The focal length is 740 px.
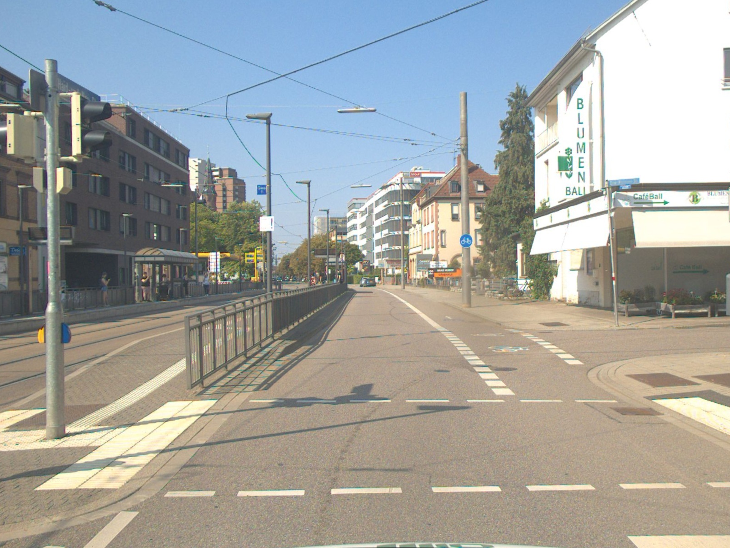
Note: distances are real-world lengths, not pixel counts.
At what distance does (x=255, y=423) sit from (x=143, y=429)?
1.09 m

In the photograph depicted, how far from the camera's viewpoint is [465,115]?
32.8 meters

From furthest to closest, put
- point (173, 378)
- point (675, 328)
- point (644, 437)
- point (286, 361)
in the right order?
point (675, 328)
point (286, 361)
point (173, 378)
point (644, 437)

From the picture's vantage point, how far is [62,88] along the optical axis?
23.8ft

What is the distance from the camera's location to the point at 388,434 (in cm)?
714

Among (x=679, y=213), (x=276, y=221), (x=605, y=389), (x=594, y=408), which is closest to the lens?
(x=594, y=408)

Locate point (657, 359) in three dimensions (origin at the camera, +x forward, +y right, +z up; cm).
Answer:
(1247, 503, -140)

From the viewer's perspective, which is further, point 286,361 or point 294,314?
point 294,314

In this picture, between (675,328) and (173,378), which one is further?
(675,328)

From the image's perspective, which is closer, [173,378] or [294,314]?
[173,378]

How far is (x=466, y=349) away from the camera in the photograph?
1448 centimetres

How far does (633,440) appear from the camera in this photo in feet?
22.2

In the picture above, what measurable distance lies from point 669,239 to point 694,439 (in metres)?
14.0

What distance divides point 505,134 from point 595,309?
36087 mm

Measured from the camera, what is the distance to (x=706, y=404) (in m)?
8.54

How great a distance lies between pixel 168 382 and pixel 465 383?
166 inches

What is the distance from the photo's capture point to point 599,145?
28230 mm

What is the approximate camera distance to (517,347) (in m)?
14.6

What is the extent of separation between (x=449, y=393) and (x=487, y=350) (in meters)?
5.14

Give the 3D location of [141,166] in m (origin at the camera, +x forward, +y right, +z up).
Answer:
(75.31, -22.56, 10.28)

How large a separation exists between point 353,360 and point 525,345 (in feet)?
13.0

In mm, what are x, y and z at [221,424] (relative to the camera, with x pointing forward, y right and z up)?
(7575, -1462, -1453)

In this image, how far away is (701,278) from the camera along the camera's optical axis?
864 inches
